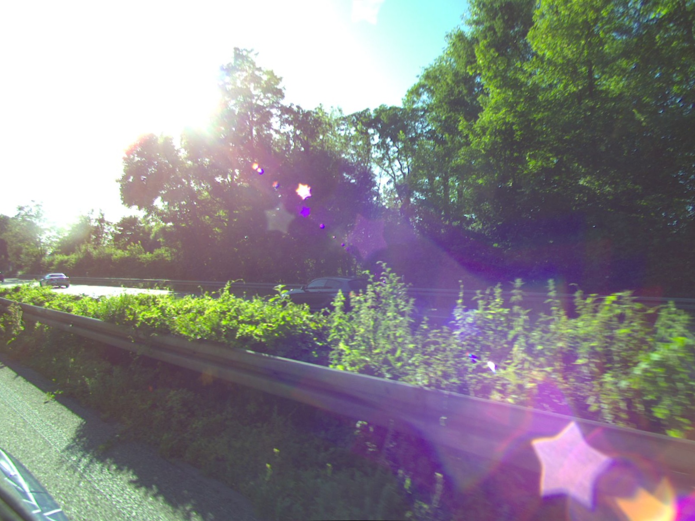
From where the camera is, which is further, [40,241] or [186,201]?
[40,241]

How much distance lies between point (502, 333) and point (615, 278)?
6.90m

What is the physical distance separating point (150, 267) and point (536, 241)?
122ft

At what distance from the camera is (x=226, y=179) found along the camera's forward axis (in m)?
33.4

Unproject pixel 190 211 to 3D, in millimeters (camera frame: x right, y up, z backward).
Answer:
(-13548, 4110, -37886)

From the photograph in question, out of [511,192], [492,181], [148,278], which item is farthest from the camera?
[148,278]

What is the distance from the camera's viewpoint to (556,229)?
55.7 ft

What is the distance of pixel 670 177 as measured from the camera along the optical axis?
48.4 feet

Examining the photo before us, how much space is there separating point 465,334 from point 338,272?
1451cm

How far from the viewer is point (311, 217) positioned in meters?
26.6

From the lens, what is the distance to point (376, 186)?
24381mm

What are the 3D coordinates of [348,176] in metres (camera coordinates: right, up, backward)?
(0.04, 4.88, -25.88)

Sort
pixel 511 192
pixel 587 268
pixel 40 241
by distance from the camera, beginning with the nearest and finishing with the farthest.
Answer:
pixel 587 268 → pixel 511 192 → pixel 40 241

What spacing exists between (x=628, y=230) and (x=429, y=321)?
7731 mm

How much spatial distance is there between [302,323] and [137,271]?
3643 centimetres

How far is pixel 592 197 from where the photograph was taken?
53.2 feet

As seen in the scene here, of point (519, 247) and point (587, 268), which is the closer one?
point (587, 268)

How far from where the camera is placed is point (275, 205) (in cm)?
2585

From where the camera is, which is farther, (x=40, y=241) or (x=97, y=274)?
(x=40, y=241)

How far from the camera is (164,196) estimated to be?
32.2 m

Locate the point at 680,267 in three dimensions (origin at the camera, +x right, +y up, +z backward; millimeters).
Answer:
(11002, -230, -14003)

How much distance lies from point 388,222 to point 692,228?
12651 mm

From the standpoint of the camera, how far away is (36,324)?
877 cm
